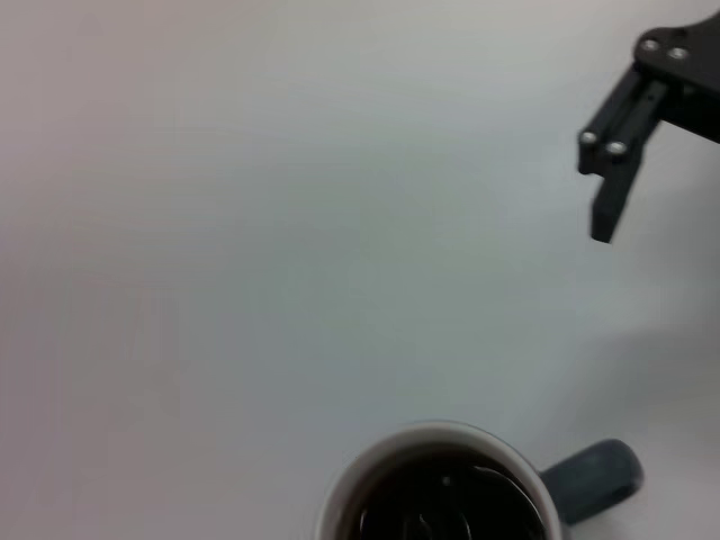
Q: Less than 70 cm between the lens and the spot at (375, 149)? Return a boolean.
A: True
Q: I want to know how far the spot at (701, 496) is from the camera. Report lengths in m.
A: 0.279 m
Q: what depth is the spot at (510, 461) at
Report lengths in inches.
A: 8.7 in
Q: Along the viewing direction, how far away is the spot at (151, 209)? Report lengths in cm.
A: 41.3 cm
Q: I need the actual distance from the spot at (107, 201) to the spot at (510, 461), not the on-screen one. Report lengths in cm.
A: 30.3 cm
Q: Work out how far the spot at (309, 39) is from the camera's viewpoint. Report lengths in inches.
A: 17.6 in
